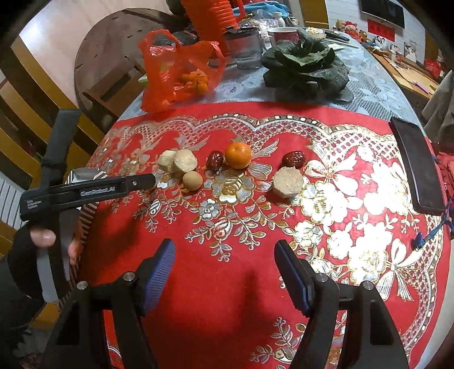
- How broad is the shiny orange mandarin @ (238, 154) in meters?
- ~0.032 metres
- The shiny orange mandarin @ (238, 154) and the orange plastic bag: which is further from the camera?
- the orange plastic bag
